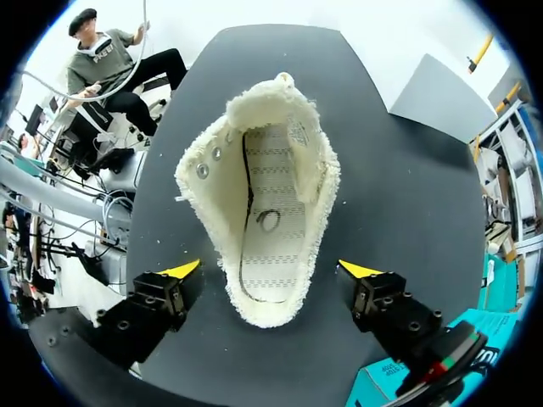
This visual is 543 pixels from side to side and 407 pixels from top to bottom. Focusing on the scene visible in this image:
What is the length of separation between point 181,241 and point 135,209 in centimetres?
9.7

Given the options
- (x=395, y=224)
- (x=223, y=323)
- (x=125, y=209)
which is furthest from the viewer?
(x=125, y=209)

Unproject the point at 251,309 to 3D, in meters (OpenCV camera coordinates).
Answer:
(-0.018, 0.091, 0.132)

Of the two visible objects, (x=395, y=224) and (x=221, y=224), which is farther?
(x=395, y=224)

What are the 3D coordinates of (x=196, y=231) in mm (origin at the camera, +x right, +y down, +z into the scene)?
(-87, 32, 188)

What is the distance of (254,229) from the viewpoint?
0.584 ft

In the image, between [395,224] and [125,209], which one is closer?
[395,224]

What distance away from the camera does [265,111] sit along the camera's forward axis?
0.304 feet

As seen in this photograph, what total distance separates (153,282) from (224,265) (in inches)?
2.58

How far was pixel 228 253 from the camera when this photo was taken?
130 mm

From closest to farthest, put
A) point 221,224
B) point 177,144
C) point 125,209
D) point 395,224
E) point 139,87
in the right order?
point 221,224, point 395,224, point 177,144, point 125,209, point 139,87

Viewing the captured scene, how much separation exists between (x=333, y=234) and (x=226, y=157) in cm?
13.3

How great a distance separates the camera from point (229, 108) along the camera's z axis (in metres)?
0.087

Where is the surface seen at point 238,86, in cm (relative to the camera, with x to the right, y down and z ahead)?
(-5.7, -19.0, 24.6)

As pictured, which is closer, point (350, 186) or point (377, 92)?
point (350, 186)

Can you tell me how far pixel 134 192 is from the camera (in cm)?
74.5

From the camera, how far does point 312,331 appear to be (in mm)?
156

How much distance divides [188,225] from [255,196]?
8.6 centimetres

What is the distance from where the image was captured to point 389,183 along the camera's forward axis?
0.197 m

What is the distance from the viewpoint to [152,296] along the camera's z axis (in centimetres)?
6.3

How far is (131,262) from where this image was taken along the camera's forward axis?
17.9 centimetres

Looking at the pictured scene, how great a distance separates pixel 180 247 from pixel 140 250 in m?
0.069

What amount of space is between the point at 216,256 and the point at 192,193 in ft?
0.326
